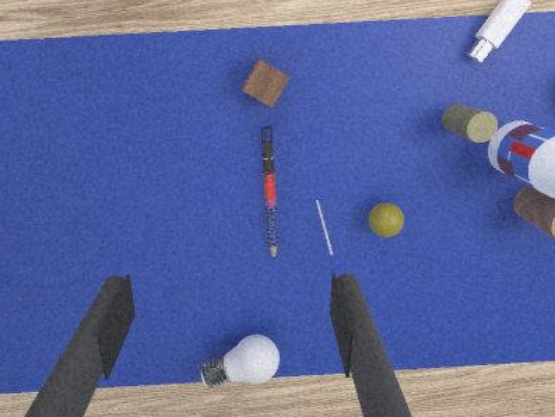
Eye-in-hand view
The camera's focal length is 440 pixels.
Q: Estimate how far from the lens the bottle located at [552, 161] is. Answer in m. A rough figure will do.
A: That's 0.32 meters.
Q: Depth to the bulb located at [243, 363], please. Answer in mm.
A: That's 417 millimeters.
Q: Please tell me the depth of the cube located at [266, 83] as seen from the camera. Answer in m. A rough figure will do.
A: Its depth is about 0.34 meters.
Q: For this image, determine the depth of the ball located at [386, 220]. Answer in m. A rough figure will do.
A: Looks like 0.38 meters.
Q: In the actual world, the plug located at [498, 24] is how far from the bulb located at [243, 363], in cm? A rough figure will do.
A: Roughly 36 centimeters.
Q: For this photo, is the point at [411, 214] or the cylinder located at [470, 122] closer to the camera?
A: The cylinder located at [470, 122] is closest.
